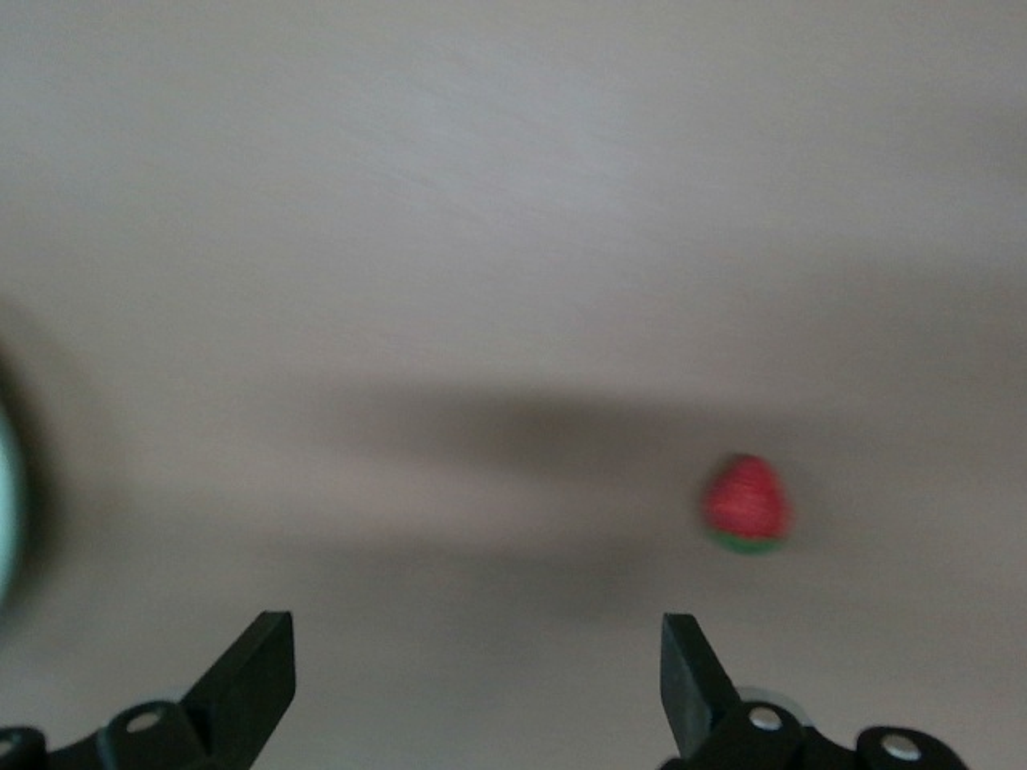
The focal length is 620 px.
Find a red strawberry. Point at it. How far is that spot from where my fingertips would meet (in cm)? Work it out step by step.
Where the fingertips would meet: at (479, 627), depth ≈ 16.4 cm
Red strawberry: at (746, 509), depth ≈ 23.8 cm
Ahead = object depth − fingertip depth = 23.8 − 16.4 = 7.4 cm
Right of the fingertips ≈ 9.8 cm
Down from the fingertips ≈ -1.7 cm
Total distance = √(ahead² + right² + down²) = √(7.4² + 9.8² + (-1.7)²) = 12.4 cm
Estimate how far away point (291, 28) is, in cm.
23.3
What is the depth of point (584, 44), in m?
0.23
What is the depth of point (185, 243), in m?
0.25
